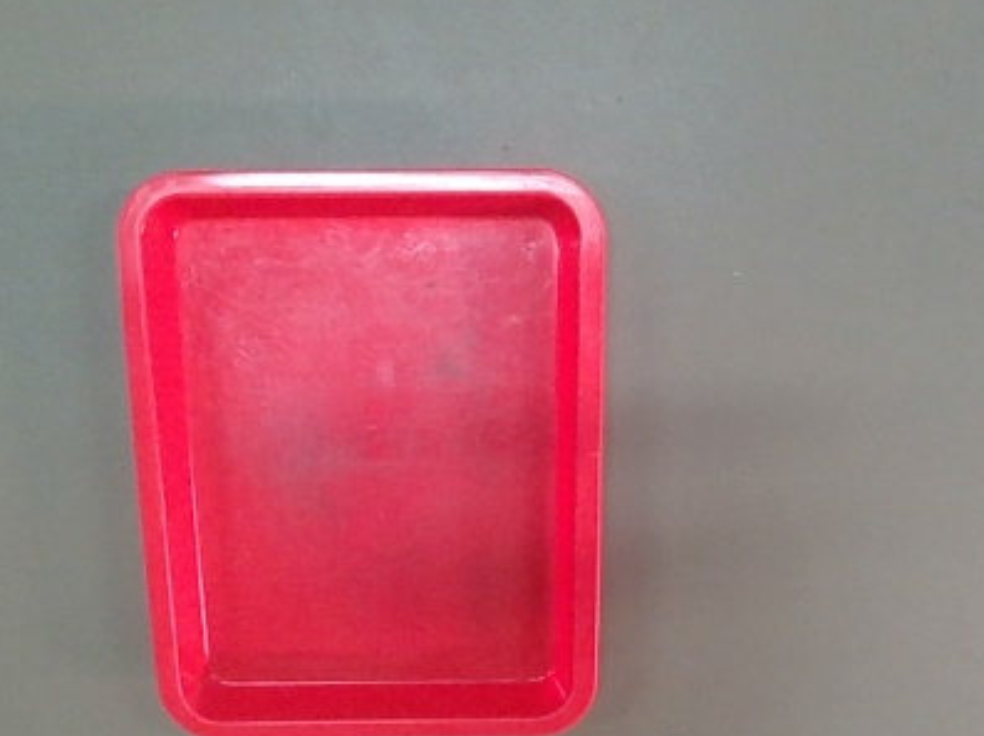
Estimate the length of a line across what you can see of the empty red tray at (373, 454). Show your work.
Actual size ~ 26.6 cm
Opposite edges: (135, 455), (603, 455)
Apparent size = 603 - 135 = 468 px
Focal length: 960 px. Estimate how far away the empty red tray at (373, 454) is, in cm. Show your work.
Distance = focal length * actual size / apparent size = 960 * 26.6 / 468 = 54.6 cm
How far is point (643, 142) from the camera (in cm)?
53.7
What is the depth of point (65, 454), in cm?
57.2
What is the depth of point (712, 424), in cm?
57.3
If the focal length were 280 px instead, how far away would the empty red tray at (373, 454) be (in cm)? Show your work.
Distance = focal length * actual size / apparent size = 280 * 26.6 / 468 = 15.9 cm
